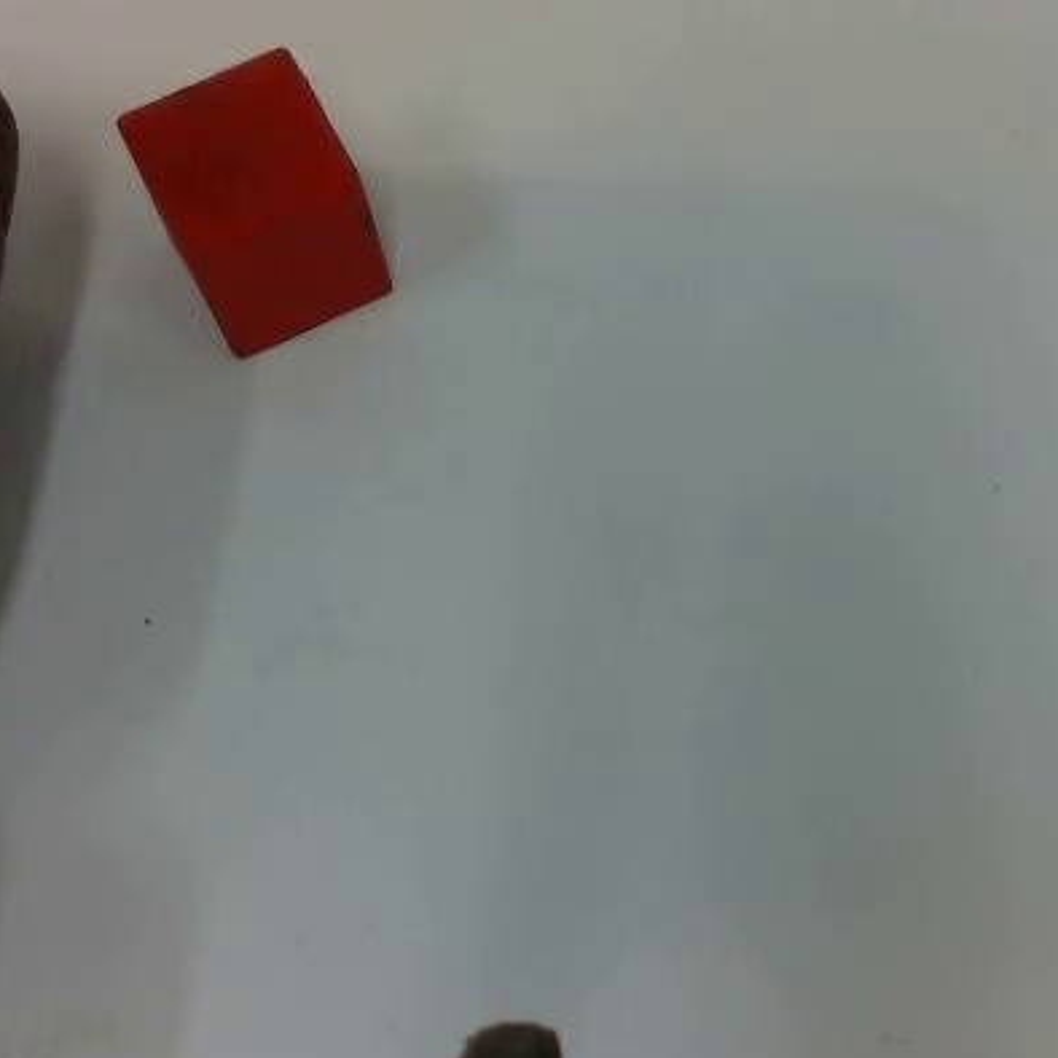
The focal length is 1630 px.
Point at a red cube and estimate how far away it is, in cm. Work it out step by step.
Location: (248, 173)
Endpoints: (176, 242), (351, 159)
Size in the image = √((351 - 176)² + (242 - 159)²) = 194 px
True size ≈ 4.9 cm
Distance from the camera = focal length · true size / size in the image = 1630 · 4.9 / 194 = 41.2 cm
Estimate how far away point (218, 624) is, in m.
0.427
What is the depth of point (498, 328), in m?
0.458
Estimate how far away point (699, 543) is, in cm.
43.4
